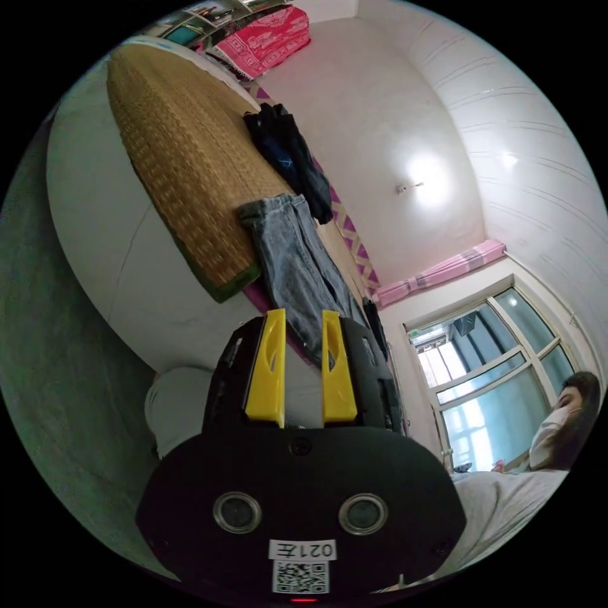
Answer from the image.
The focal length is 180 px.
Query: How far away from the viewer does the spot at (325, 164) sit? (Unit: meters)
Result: 1.489 m
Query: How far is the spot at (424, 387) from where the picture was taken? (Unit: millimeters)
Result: 1217 mm
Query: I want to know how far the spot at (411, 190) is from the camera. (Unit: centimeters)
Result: 149.9 cm
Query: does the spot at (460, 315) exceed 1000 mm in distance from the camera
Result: yes
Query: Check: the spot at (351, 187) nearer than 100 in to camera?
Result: yes
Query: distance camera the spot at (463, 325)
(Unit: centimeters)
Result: 175.5 cm
